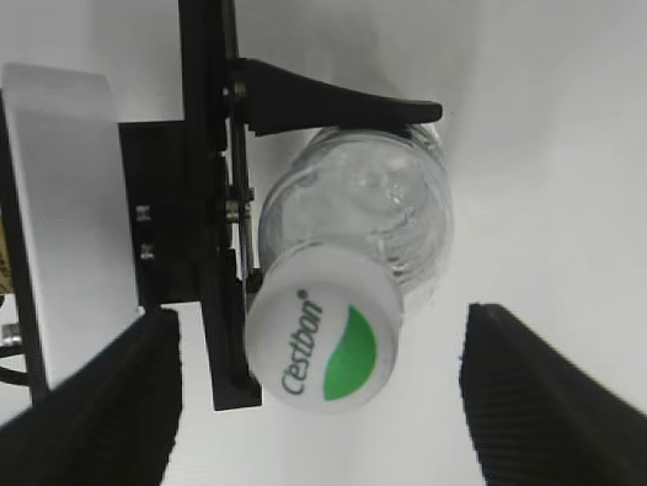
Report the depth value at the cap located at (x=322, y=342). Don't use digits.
Thirteen centimetres
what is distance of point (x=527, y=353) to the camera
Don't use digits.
Ten centimetres
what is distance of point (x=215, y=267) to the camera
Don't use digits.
Twenty centimetres
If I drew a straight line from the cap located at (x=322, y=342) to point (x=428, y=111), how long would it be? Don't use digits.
Twelve centimetres
